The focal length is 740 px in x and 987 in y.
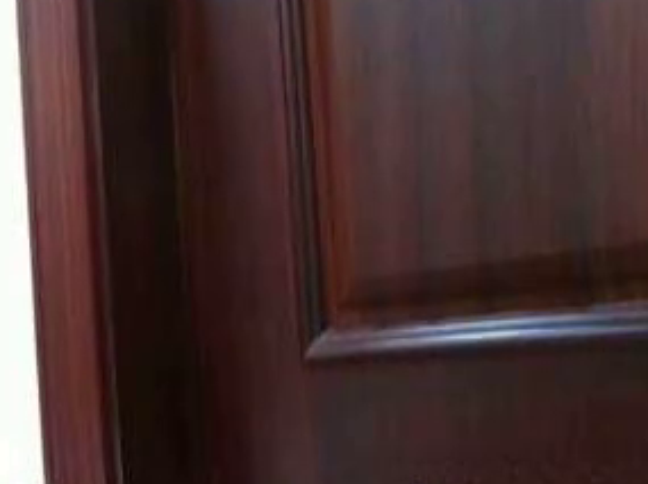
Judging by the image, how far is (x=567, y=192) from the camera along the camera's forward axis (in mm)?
510

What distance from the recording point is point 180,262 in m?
0.654

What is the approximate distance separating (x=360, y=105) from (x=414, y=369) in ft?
0.505

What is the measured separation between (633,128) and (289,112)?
246 mm

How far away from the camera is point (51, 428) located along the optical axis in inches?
23.30

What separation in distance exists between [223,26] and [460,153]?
227mm

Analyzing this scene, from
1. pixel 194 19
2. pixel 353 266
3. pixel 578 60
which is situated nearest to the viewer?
pixel 578 60

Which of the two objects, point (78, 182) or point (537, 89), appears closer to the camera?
point (537, 89)

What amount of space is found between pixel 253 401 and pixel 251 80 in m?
0.202

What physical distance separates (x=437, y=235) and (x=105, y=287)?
26.0 cm

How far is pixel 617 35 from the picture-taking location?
49.8 centimetres

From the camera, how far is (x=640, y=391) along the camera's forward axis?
488 mm

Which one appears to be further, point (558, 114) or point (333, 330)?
point (333, 330)

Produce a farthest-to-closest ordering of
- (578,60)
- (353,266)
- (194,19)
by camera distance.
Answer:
(194,19) → (353,266) → (578,60)

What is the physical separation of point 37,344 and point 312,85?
0.279m

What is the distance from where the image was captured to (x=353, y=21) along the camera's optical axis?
584 mm

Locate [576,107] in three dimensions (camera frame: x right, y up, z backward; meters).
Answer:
(0.158, 0.064, -0.508)

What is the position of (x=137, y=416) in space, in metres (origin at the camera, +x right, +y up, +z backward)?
(-0.153, -0.108, -0.597)

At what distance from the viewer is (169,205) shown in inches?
25.61

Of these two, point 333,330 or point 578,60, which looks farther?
point 333,330

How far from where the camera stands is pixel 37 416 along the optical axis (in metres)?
0.591

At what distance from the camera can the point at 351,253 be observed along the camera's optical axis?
58.1 centimetres

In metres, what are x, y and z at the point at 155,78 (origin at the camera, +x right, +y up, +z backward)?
(-0.149, 0.110, -0.650)
